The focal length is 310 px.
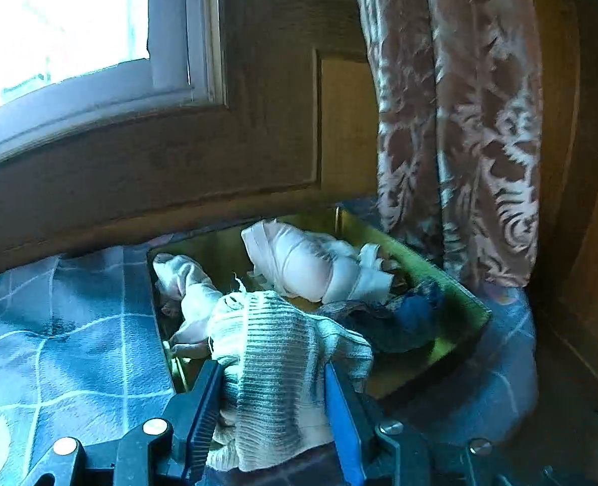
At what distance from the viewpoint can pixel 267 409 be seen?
0.349 feet

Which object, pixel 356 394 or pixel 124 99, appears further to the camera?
pixel 124 99

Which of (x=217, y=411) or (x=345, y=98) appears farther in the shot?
(x=345, y=98)

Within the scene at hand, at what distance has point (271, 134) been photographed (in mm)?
463

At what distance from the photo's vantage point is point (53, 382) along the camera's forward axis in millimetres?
210

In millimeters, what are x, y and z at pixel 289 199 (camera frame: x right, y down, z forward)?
(-15, -73, 517)

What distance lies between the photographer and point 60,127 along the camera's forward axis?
13.86 inches

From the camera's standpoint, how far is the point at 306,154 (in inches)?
19.61

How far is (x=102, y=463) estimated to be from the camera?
0.052m

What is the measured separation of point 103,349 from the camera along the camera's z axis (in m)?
0.256

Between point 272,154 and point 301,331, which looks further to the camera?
point 272,154

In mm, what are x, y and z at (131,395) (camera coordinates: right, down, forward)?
(-145, 129, 216)

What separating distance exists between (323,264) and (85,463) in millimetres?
281

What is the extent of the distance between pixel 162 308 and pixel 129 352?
0.058 metres

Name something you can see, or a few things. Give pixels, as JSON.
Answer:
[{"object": "tray", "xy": [465, 306]}]

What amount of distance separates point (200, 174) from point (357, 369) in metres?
0.413

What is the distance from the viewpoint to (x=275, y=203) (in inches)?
20.06

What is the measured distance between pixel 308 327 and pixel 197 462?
0.235 feet
